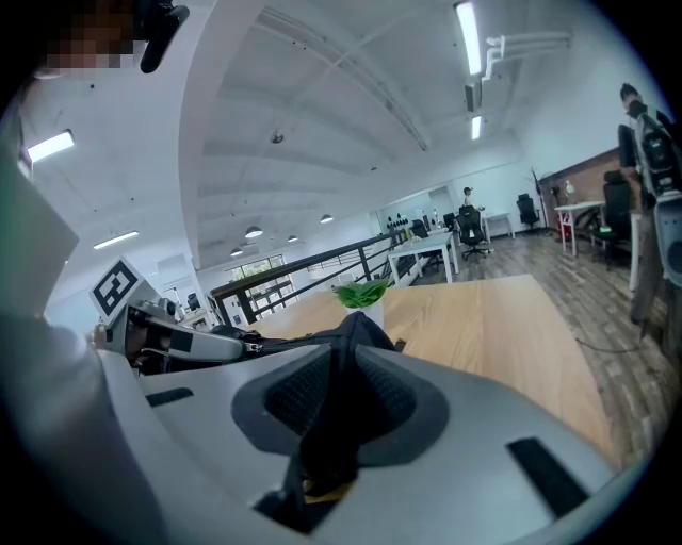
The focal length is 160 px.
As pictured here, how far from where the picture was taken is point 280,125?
7.472ft

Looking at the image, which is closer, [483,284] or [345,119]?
[483,284]

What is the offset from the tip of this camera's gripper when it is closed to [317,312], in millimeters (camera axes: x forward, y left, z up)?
(635, 115, -157)

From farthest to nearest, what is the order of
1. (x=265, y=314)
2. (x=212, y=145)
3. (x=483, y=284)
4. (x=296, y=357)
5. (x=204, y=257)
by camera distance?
(x=204, y=257)
(x=212, y=145)
(x=265, y=314)
(x=483, y=284)
(x=296, y=357)

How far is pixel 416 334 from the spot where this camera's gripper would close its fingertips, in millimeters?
337

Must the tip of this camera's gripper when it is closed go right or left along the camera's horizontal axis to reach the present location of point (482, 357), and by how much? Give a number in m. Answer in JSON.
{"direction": "right", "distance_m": 0.264}

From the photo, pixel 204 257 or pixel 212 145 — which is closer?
pixel 212 145

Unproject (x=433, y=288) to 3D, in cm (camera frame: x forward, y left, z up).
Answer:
(58.1, -35.5, -8.2)

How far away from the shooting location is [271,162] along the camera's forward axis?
335.1 centimetres

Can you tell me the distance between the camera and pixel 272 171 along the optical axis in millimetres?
3726

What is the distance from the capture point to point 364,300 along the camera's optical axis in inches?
15.67

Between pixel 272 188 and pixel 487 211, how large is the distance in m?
6.470

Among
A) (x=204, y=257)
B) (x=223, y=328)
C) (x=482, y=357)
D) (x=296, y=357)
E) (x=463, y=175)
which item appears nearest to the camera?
(x=296, y=357)

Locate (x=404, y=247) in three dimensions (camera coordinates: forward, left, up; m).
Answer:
(2.247, -0.898, 0.302)

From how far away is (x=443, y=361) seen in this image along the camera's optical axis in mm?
252

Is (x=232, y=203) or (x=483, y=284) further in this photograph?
(x=232, y=203)

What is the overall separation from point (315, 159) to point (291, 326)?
4.559 m

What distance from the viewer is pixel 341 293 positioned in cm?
45.2

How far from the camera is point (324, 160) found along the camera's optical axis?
400.8cm

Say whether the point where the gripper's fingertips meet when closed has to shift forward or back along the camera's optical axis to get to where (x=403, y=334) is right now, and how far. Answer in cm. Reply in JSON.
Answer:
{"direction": "forward", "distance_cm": 27.4}

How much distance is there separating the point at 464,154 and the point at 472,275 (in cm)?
399.9

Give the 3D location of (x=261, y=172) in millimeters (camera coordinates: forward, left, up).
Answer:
(3585, 2119, 2493)

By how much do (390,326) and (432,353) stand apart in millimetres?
164

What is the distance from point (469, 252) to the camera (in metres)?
3.091

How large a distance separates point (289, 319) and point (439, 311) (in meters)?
0.650

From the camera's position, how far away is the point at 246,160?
293.7cm

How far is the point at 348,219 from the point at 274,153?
3643 millimetres
